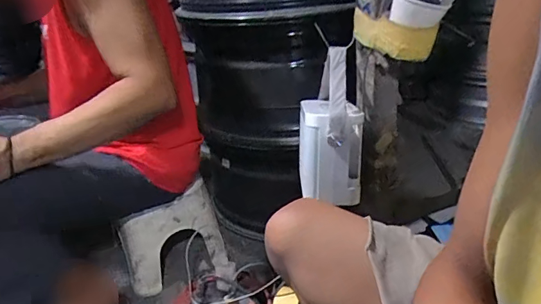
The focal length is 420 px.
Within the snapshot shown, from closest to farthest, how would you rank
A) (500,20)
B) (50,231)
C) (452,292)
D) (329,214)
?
1. (500,20)
2. (452,292)
3. (329,214)
4. (50,231)

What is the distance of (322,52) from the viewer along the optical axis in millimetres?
920

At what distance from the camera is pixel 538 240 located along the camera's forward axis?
25.1 cm

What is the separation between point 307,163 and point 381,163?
14.4 cm

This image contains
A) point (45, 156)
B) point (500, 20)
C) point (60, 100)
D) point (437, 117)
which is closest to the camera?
point (500, 20)

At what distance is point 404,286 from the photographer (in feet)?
1.460

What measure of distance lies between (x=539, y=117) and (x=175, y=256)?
0.864 meters

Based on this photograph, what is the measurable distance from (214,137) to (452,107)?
862 mm

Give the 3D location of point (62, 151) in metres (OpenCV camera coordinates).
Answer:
(-0.318, -0.001, 0.640)

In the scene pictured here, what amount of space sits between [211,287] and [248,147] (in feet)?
1.042

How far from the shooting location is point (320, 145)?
26.90 inches

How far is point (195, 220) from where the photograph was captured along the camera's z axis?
0.962m

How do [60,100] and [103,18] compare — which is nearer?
[103,18]

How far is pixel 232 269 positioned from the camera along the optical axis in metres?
0.818

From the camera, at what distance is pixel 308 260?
49.2cm

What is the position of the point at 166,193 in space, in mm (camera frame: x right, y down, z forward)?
(-215, 86, 865)

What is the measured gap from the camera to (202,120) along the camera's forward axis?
1.052 meters

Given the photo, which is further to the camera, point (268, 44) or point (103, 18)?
point (268, 44)

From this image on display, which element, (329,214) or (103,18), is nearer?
(329,214)

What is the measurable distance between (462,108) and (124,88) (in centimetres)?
117.0

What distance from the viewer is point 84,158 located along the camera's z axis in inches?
28.25

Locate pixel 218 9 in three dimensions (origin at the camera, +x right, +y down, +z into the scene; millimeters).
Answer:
(-102, -282, 828)

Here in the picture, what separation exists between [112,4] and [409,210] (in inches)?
26.61
